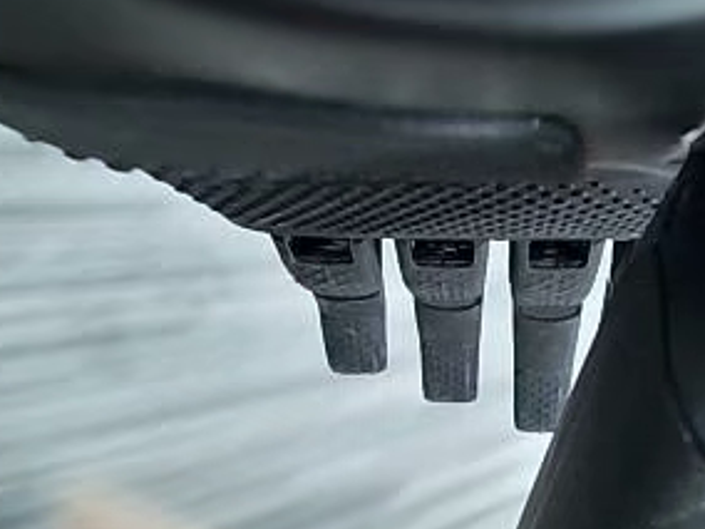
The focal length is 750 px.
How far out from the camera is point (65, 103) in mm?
66

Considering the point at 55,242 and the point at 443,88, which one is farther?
the point at 55,242

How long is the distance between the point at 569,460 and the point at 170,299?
68.2 centimetres

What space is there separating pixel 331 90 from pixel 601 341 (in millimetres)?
31

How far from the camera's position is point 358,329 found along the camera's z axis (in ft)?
0.552

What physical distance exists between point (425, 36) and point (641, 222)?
0.154ft

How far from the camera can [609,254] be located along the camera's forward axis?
0.140 m

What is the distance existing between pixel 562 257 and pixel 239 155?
0.080m

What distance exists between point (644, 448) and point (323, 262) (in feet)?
0.294

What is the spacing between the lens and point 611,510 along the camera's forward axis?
0.060 m

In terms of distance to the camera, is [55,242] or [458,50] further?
[55,242]

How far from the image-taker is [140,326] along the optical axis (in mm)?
710

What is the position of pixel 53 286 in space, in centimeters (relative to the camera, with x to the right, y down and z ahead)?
(-23.2, 2.2, 67.1)

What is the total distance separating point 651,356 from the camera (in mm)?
57

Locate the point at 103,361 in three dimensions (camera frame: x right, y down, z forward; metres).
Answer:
(-0.206, 0.086, 0.693)

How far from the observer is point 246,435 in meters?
0.774

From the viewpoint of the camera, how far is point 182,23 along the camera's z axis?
0.057 m

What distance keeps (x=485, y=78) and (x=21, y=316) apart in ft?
2.161

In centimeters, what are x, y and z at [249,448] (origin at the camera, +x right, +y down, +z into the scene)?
(-10.1, 18.5, 77.4)

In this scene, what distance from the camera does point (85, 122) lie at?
0.223ft
